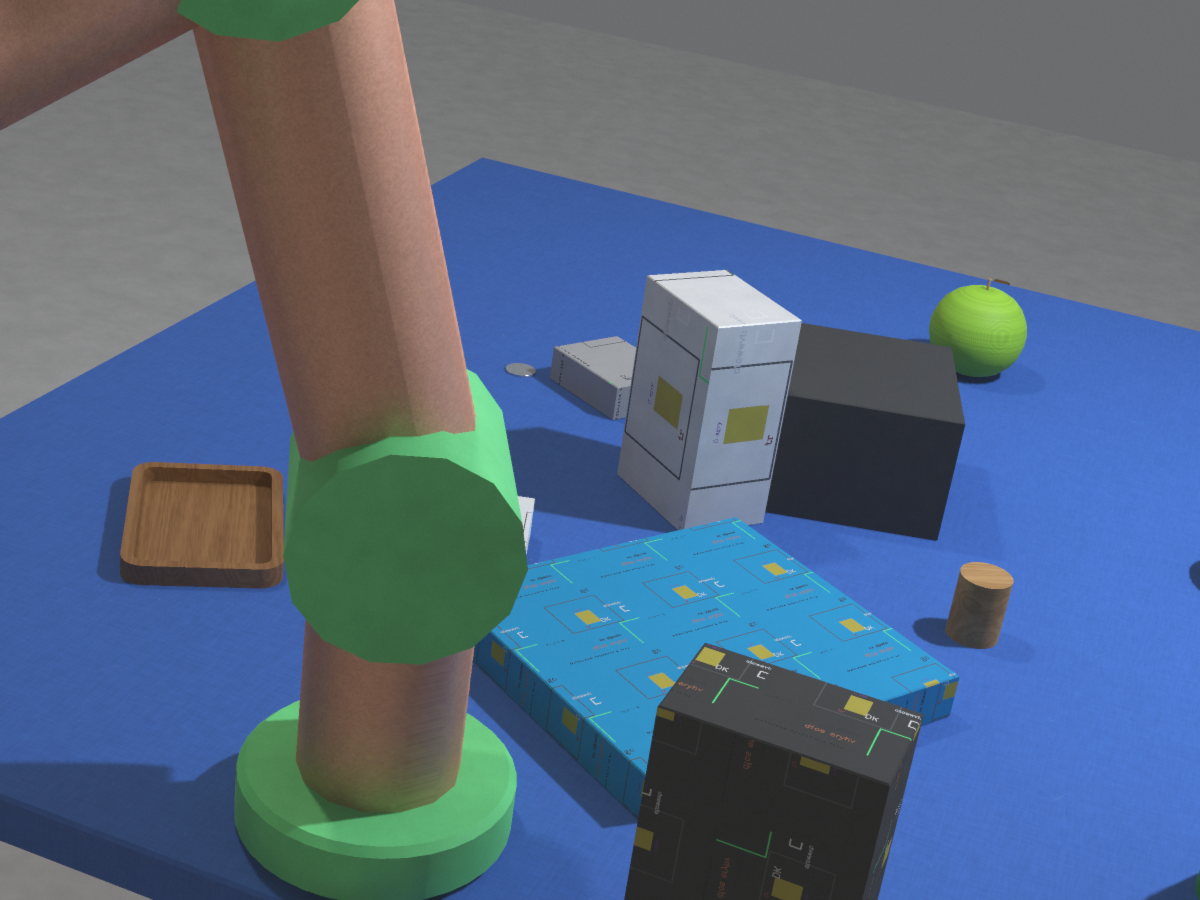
Find the distance between the box at (654, 618) and the camera. [inches] Return JSON. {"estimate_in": 42.6}
distance camera the spot at pixel (701, 469)
[inches] Return JSON. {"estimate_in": 48.3}
At what distance from the camera does the tray at (203, 526) appear in inches? Return JSON. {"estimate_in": 45.9}
Please tell me the depth of the spot at pixel (716, 391) as seen from the camera. [inches] Return JSON. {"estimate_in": 47.3}
Looking at this photo, what's the depth of the cylinder at (979, 605) in inches? Return JSON. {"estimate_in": 45.1}
